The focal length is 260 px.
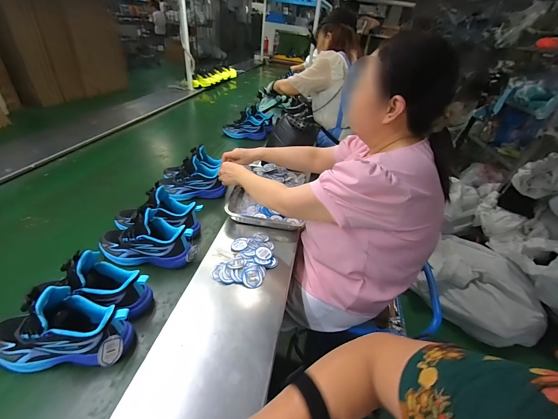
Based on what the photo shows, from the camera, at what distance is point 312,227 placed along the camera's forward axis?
70.2cm

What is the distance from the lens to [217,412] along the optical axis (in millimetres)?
431

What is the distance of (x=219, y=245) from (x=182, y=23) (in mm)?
1696

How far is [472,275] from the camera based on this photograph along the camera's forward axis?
4.312 ft

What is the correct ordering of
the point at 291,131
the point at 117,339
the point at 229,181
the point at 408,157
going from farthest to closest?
the point at 291,131
the point at 229,181
the point at 408,157
the point at 117,339

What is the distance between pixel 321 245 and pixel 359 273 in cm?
11.6

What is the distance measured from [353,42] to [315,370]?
4.701ft

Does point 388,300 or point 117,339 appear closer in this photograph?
point 117,339

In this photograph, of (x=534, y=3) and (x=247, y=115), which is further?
(x=534, y=3)

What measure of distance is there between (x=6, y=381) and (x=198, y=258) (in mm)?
396

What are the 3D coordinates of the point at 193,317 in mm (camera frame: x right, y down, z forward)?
(-184, 232, 558)

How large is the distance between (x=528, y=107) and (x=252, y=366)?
7.078 feet

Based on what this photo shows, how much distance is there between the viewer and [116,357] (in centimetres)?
46.8

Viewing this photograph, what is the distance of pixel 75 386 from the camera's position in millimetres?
458

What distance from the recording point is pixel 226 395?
1.486 feet

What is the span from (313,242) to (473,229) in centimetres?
151.2

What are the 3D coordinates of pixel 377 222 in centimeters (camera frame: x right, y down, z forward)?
(21.5, 2.7, 56.7)

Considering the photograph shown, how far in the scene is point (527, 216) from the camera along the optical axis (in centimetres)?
152.9

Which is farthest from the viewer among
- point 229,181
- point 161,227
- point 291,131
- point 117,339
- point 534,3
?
point 534,3

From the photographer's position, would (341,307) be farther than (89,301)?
Yes

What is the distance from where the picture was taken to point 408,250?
0.590m

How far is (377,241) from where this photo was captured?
0.609m

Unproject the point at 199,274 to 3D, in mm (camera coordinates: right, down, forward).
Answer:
(-197, 162, 644)
